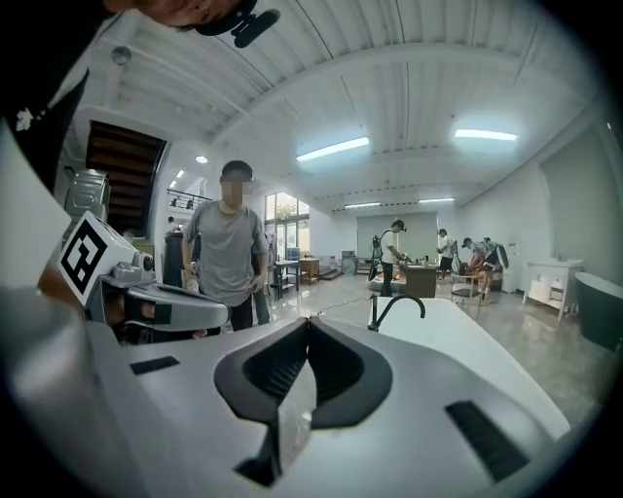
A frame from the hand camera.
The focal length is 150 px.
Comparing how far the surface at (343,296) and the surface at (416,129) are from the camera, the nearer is the surface at (416,129).
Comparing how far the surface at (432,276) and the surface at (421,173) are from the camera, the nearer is the surface at (432,276).
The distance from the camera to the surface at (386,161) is 243 cm.
